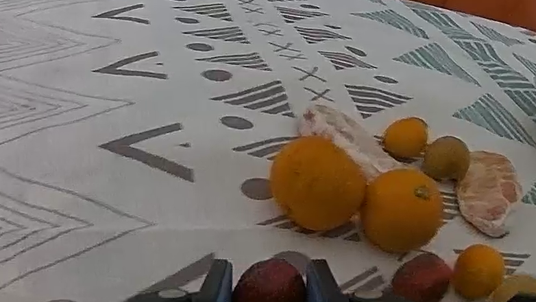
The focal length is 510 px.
For a two-finger grasp, how wide is the yellow-brown fruit at pixel [317, 183]?
[a] 4.2 centimetres
[b] 1.0 centimetres
[c] 2.0 centimetres
[a] 4.2 centimetres
What distance separates the small dark red fruit at pixel [271, 292] from the camera?
[a] 5.9 centimetres
[b] 2.7 centimetres
[c] 1.2 centimetres
[d] 13.0 centimetres
[d] 13.0 centimetres
Where along the depth axis is the yellow-brown fruit at pixel [317, 183], counting from the camera?
[a] 9.0 centimetres
[b] 13.8 centimetres
[c] 32.2 centimetres
[d] 21.1 centimetres
[d] 21.1 centimetres
